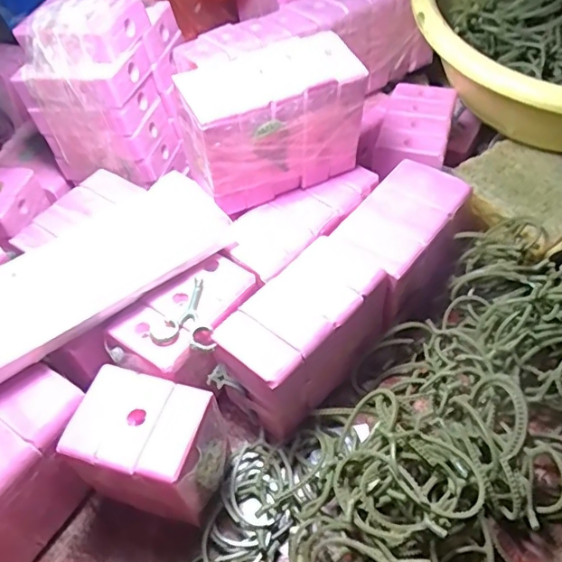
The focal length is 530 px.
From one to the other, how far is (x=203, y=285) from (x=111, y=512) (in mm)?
128

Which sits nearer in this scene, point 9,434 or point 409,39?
point 9,434

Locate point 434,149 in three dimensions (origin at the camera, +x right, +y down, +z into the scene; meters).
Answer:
(0.097, -0.084, 0.339)

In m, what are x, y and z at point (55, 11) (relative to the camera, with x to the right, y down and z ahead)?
(-0.135, -0.162, 0.319)

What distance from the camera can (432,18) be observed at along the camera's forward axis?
33.6cm

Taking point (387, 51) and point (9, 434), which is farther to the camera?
point (387, 51)

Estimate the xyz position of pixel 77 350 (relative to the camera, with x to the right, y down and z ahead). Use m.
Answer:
(-0.101, 0.034, 0.263)

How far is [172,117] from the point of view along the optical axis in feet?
1.20

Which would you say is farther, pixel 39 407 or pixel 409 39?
pixel 409 39

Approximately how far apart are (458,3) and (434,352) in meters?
0.28

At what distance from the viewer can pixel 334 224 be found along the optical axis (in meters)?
0.30

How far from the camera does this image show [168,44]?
1.159 feet

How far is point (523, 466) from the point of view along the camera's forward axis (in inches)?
9.53

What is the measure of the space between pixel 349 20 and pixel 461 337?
224mm

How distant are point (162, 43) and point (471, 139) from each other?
0.801 feet

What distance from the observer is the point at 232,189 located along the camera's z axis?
29.3cm

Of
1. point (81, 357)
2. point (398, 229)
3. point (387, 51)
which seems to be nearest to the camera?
point (81, 357)

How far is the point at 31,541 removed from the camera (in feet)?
0.84

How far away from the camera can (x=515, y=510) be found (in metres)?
0.24

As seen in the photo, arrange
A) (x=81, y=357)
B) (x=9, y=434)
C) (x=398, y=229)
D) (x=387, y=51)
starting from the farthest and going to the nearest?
(x=387, y=51), (x=398, y=229), (x=81, y=357), (x=9, y=434)

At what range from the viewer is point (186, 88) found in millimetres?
286

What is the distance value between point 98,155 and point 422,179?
205mm

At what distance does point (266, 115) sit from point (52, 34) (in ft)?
0.46
